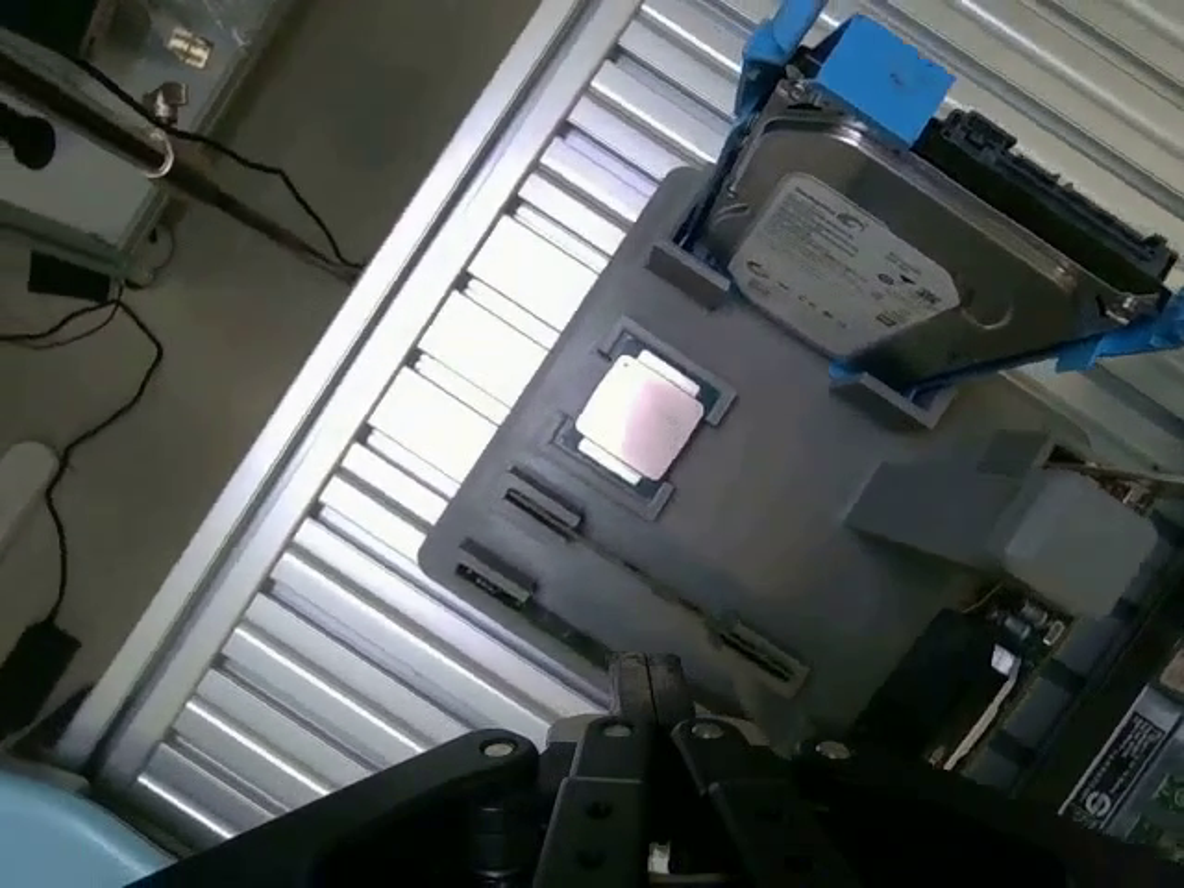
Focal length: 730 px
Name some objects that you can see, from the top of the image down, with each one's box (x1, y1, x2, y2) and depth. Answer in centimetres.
light blue plastic object: [734, 0, 827, 122]; 15.6 cm
light blue plastic object: [812, 15, 955, 146]; 15.5 cm
silver hard drive: [703, 109, 1140, 387]; 20.4 cm
gray plastic block: [847, 459, 1027, 572]; 22.1 cm
gray plastic block: [992, 470, 1158, 618]; 17.1 cm

